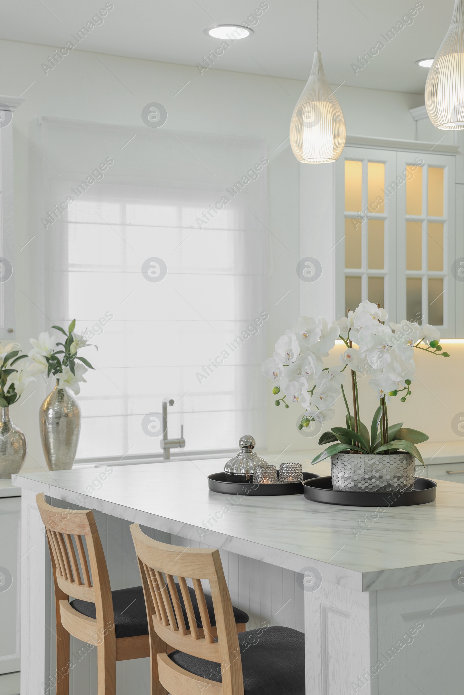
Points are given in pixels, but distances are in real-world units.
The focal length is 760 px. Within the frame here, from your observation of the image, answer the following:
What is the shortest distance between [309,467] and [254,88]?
7.35 feet

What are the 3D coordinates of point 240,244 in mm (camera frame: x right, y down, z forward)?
(44, -532, 3910)

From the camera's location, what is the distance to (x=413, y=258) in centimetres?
394

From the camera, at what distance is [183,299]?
12.4 feet

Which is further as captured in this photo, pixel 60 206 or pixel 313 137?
pixel 60 206

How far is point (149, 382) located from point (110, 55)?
1606 mm

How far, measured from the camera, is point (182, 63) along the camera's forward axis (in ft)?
12.5

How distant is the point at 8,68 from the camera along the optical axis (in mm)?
3463

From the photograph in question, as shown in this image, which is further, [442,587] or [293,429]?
[293,429]

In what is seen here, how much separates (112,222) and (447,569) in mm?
2742

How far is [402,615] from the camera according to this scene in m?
1.24

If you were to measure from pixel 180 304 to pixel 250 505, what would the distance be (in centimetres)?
204

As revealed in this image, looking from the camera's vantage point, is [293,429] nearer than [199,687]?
No

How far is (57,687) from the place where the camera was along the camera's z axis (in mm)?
2121

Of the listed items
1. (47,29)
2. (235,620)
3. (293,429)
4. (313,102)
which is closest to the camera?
(235,620)

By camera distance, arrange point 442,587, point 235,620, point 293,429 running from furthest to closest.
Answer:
point 293,429 > point 235,620 > point 442,587

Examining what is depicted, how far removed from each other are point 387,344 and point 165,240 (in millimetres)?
2146

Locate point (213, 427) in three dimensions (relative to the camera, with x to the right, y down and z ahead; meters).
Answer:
(-0.09, 0.41, 3.85)

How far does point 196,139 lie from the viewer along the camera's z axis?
150 inches

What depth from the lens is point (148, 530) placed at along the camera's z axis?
2.61 m

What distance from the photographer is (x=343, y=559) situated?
50.8 inches

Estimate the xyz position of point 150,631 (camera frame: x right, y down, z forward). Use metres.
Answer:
(-0.19, 0.65, 1.73)

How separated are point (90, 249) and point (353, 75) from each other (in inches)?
66.7
